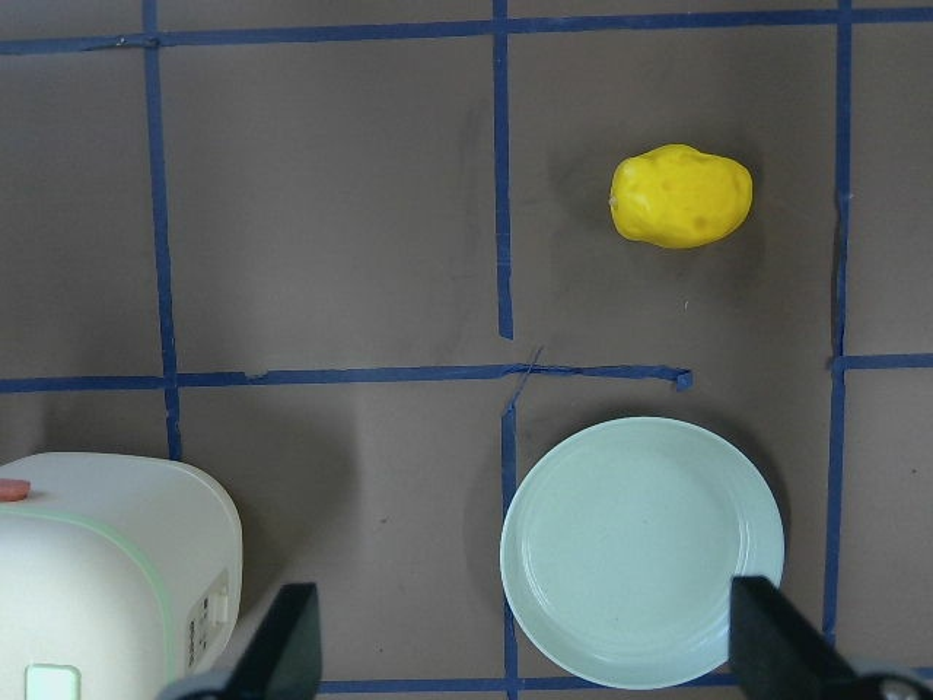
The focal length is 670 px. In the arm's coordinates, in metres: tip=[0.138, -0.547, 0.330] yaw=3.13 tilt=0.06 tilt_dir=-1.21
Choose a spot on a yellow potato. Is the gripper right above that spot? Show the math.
Yellow potato: at (682, 197)
Spot straight below the gripper: (497, 412)
Gap right in the image ≈ 0.115 m
Gap up in the image ≈ 0.142 m
Image right, in the arm's axes = (cos(yaw), sin(yaw)) = (cos(3.13), sin(3.13)) = (-1.000, 0.012)
Image up, in the arm's axes = (-sin(yaw), cos(yaw)) = (-0.012, -1.000)
Move = gap right · image right + gap up · image up = 0.115 · (-1.000, 0.012) + 0.142 · (-0.012, -1.000) = (-0.117, -0.141) m
Goal = tip + move = (0.138, -0.547) + (-0.117, -0.141) = (0.021, -0.688) m
Distance to move = √((-0.117)² + (-0.141)²) = 0.183 m
Lined up (within 0.02 m)? 0.183 ≥ 0.02, so no
